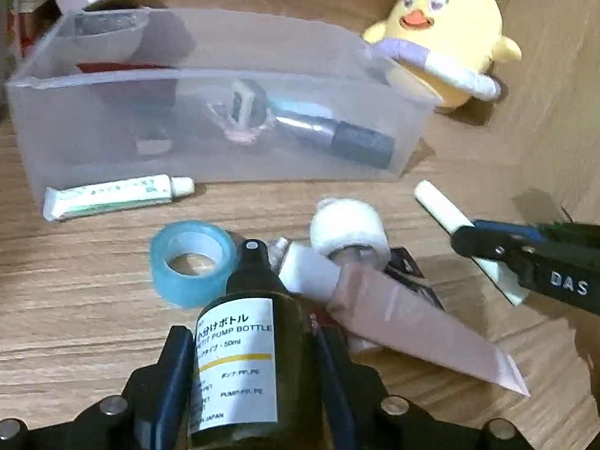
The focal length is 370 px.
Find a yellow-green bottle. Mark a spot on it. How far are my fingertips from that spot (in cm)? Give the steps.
Where the fingertips would meet: pixel (254, 340), depth ≈ 13.1 cm
Yellow-green bottle: pixel (256, 400), depth ≈ 8.6 cm
Forward = object depth - fingertip depth = 8.6 - 13.1 = -4.5 cm
Right of the fingertips ≈ 0.1 cm
Down from the fingertips ≈ 0.4 cm
Total distance = √(forward² + right² + down²) = √((-4.5)² + 0.1² + 0.4²) = 4.5 cm
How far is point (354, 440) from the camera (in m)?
0.07
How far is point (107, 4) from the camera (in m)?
0.28
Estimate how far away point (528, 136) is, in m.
0.34
